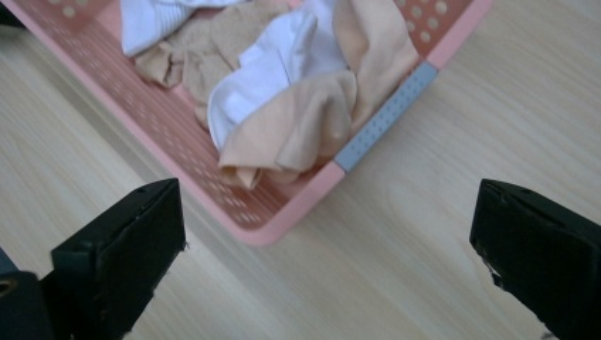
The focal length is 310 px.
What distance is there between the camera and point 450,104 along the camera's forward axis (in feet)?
0.834

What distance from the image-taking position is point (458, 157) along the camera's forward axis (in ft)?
0.803

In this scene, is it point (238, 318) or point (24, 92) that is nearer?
point (238, 318)

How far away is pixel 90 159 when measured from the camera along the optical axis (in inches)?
10.57

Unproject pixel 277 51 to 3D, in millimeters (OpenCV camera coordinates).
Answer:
(-17, -90, 235)

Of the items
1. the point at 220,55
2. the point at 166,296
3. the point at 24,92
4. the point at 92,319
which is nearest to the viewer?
the point at 92,319

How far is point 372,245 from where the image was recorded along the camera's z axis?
23.7 cm

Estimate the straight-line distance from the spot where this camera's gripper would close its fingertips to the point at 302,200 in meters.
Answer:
0.053

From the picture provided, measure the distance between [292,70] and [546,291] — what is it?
20.1 cm

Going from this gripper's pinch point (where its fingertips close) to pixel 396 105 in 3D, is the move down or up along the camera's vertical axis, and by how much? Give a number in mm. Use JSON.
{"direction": "up", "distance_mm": 42}

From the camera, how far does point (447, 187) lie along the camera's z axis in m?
0.241

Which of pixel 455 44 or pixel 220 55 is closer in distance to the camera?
pixel 455 44

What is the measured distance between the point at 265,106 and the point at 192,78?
0.083m

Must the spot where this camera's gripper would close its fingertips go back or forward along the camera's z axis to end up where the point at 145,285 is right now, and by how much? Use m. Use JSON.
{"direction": "back", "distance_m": 0.040}

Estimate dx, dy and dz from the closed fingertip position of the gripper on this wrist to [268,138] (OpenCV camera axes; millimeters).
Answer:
(-30, -28, 101)

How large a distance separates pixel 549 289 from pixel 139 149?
0.924 feet

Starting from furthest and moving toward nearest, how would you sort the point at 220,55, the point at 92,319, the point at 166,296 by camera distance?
the point at 220,55, the point at 166,296, the point at 92,319

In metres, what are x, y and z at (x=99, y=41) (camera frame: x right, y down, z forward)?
(-0.189, -0.121, 0.288)

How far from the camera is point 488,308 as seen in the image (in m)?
0.222

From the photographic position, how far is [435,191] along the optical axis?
241 millimetres

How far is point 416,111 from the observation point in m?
0.255

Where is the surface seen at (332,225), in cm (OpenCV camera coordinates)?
(2.5, 4.4, 24.2)

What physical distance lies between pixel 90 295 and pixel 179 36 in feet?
0.886

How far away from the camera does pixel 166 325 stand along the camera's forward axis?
23.6 centimetres

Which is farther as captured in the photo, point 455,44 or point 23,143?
point 23,143

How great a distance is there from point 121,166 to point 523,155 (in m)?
0.332

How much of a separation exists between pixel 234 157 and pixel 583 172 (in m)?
0.266
